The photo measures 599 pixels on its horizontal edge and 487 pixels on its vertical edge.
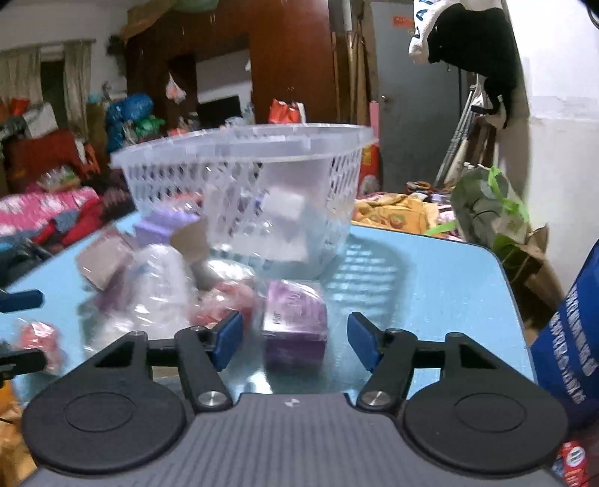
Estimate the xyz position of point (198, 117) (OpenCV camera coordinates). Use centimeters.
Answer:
(-116.0, -156.9, 288.4)

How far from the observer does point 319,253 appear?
0.796 ft

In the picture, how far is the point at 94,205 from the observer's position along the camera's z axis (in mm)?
993

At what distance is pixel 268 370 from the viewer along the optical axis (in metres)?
0.164

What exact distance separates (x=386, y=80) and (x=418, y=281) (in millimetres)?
2489

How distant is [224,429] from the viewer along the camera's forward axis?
47mm

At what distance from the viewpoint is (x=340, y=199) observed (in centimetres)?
24.9

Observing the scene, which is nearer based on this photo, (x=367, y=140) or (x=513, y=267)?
(x=367, y=140)

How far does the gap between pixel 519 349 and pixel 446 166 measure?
5.580 feet

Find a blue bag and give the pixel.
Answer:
(569, 337)

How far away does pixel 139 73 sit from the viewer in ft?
8.371

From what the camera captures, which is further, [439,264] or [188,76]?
[188,76]

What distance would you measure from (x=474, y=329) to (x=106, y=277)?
0.285 meters

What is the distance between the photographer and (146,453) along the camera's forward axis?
3.5 cm

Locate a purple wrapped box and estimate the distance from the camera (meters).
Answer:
(294, 321), 0.129 meters

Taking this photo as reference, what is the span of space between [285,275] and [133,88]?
3.847m

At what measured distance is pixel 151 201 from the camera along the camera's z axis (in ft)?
0.907

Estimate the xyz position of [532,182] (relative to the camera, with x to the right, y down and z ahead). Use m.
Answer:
(0.851, -0.244, 0.716)

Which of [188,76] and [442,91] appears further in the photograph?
[188,76]
